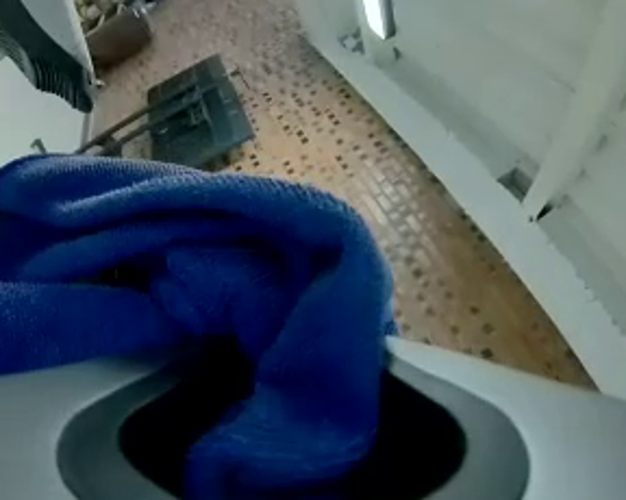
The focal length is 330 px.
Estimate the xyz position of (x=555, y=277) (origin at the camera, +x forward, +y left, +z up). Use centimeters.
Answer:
(126.7, -102.7, -15.7)

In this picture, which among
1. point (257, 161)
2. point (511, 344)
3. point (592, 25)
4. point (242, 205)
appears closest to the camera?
point (242, 205)

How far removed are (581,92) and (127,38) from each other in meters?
4.28

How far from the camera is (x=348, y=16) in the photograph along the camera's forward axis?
85.86 inches

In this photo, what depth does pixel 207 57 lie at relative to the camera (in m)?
2.58

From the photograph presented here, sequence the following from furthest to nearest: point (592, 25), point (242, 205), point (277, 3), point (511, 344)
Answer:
point (277, 3) > point (511, 344) > point (592, 25) > point (242, 205)

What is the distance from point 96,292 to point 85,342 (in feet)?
0.05

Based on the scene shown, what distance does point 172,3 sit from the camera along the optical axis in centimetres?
345.1

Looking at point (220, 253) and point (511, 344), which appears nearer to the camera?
point (220, 253)

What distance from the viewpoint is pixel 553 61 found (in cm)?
95.6

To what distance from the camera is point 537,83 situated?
3.592 ft

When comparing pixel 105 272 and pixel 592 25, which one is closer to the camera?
pixel 105 272

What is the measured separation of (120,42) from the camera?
301.3 centimetres

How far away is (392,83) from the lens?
190.3 cm

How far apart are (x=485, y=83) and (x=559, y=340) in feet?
3.99

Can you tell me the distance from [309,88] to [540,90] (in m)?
1.45

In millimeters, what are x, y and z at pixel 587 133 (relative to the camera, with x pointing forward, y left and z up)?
(866, -913, 332)

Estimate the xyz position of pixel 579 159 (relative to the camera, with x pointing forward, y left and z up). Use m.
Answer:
(1.024, -1.005, 0.287)

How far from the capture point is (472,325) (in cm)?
130.2

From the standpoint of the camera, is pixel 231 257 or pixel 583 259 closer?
pixel 231 257

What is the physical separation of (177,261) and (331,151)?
179.3cm

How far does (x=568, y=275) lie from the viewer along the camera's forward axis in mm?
1256

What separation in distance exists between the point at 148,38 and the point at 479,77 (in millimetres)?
3720
